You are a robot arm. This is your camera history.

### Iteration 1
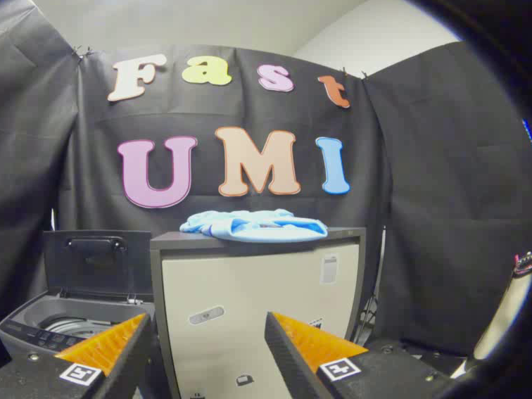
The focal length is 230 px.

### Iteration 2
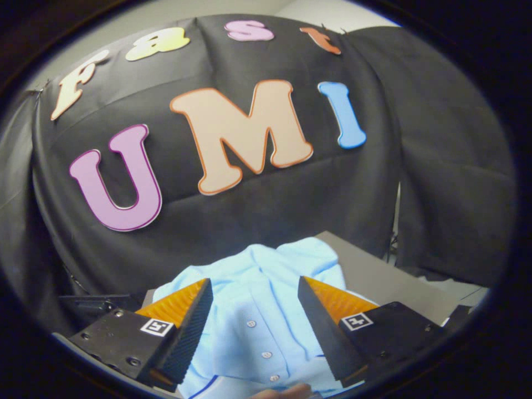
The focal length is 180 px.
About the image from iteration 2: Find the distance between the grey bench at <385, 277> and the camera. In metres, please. 0.175 metres
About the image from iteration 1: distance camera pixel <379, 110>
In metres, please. 1.203 metres

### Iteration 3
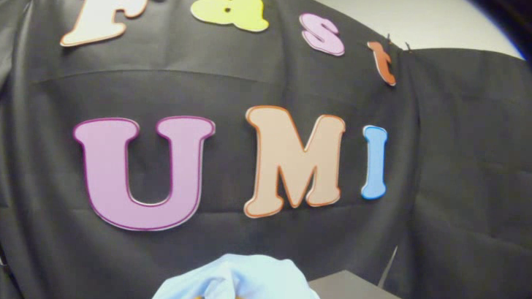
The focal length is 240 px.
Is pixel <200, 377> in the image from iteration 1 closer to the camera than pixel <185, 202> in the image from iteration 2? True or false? True

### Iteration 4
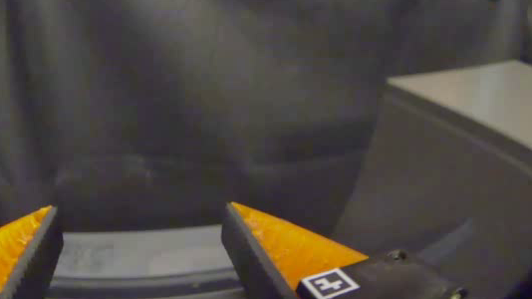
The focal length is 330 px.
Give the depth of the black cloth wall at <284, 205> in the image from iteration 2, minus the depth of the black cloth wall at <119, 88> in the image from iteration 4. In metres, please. 0.189 metres
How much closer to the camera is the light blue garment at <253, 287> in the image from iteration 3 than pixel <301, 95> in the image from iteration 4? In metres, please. 0.326 metres
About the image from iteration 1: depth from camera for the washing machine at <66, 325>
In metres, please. 0.338 metres
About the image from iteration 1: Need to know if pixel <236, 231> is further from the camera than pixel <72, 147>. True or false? False
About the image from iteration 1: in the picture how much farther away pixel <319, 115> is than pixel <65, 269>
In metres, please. 0.606 metres
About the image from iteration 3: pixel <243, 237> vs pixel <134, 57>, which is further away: Pixel <243, 237>
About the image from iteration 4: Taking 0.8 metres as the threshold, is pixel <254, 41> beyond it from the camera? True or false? False
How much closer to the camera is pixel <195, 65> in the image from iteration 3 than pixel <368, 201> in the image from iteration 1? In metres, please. 0.575 metres
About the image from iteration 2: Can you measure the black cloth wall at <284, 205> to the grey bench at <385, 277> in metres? 0.387 metres
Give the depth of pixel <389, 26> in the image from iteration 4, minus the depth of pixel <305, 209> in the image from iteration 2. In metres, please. -0.117 metres
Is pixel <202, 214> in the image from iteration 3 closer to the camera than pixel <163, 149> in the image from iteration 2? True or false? False
